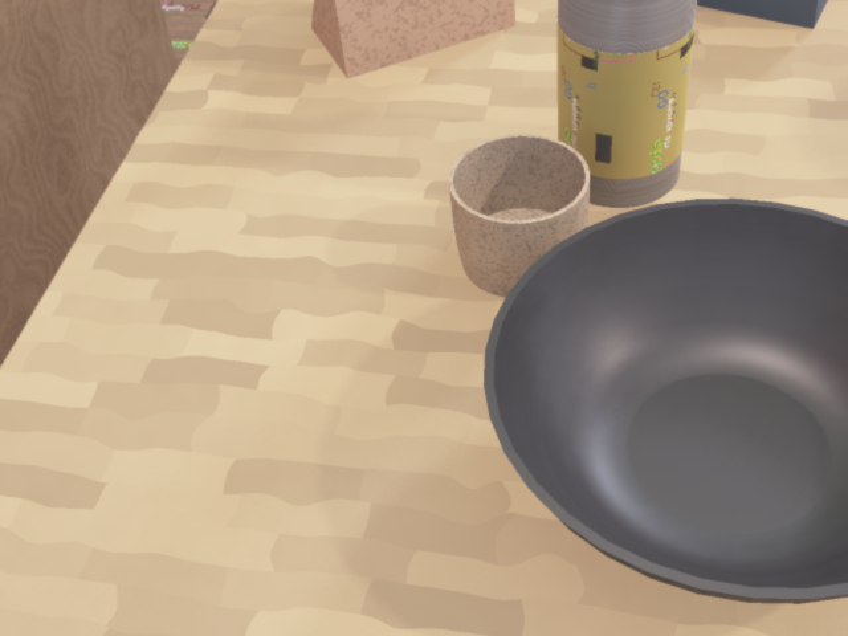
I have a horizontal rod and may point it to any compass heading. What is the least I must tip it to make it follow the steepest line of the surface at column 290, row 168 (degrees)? 0
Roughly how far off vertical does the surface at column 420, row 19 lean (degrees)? 0
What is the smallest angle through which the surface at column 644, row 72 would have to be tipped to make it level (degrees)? 90
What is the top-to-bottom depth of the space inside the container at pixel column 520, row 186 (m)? 0.034
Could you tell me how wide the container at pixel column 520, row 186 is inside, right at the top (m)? 0.048
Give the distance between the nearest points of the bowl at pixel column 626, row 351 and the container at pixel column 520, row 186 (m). 0.015
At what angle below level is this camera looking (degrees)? 46
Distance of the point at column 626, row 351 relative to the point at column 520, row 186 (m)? 0.090
